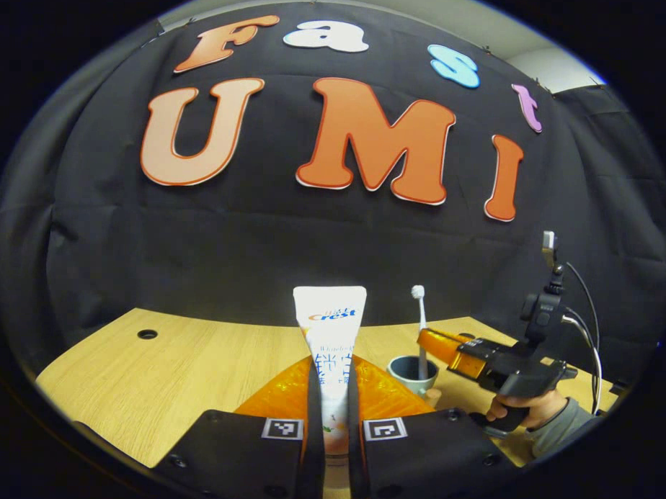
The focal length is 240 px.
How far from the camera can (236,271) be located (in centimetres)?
50.6

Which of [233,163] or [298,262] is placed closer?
[233,163]

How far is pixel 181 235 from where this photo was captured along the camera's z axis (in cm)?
45.3

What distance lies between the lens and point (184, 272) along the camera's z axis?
0.481 meters

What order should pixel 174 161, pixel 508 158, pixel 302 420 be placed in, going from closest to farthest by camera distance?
1. pixel 302 420
2. pixel 174 161
3. pixel 508 158

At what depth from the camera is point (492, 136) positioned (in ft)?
1.647

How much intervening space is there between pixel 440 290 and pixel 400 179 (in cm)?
38.4

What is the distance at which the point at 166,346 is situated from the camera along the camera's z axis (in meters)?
0.380

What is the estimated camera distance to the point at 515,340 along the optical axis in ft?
1.666

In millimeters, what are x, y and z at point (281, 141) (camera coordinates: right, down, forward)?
(-108, -259, 429)

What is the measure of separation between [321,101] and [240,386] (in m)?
0.675

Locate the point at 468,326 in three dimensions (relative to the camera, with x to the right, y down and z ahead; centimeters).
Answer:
(45.5, 29.1, 64.0)

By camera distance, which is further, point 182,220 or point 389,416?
point 182,220

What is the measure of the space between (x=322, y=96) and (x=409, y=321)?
2.364ft

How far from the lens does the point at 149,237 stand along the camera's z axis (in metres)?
0.435

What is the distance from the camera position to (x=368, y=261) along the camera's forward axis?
1.818 feet

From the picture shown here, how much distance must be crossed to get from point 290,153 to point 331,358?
45.0 cm

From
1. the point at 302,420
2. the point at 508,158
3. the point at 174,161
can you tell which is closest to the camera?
the point at 302,420

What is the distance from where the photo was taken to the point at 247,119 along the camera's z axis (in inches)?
15.74

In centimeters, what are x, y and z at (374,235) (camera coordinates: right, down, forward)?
(9.8, -3.7, 53.7)

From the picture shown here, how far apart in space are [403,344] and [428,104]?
72.0 cm

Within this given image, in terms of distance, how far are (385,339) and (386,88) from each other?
28.83 inches
